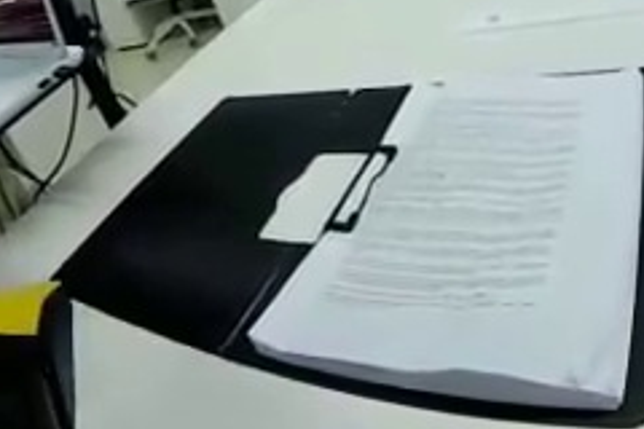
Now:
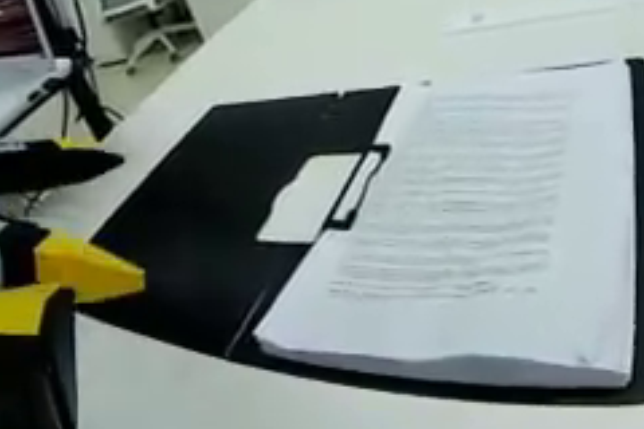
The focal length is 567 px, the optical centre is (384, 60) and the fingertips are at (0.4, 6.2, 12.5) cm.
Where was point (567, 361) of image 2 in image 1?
[557, 382]
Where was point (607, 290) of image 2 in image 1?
[606, 307]
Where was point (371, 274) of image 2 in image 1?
[370, 280]
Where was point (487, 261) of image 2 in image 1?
[487, 272]
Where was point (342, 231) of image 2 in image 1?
[343, 234]
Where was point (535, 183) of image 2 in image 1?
[540, 194]
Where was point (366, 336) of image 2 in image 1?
[361, 343]
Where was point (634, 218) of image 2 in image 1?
[638, 232]
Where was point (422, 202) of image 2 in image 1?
[426, 208]
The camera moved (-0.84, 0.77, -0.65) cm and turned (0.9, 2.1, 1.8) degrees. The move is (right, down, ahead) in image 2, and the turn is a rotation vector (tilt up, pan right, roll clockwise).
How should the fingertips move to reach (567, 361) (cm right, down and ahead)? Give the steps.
Same point in image 1: (557, 382)
Lens distortion: too large to triangulate
Depth ≈ 23.2 cm
Right of the camera ≈ 8.7 cm
Down from the camera ≈ 14.3 cm
Offset = (right, down, depth) - fingertips = (8.7, 14.3, 23.2) - (0.4, 6.2, 12.5) = (8.3, 8.1, 10.7) cm
Is that point where the fingertips would close? no
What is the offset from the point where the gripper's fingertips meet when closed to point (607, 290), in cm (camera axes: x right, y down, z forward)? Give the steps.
Same point in image 1: (606, 307)
Lens distortion: too large to triangulate
Depth ≈ 26.2 cm
Right of the camera ≈ 11.6 cm
Down from the camera ≈ 12.0 cm
Offset = (right, down, depth) - fingertips = (11.6, 12.0, 26.2) - (0.4, 6.2, 12.5) = (11.2, 5.8, 13.7) cm
Is that point where the fingertips would close? no
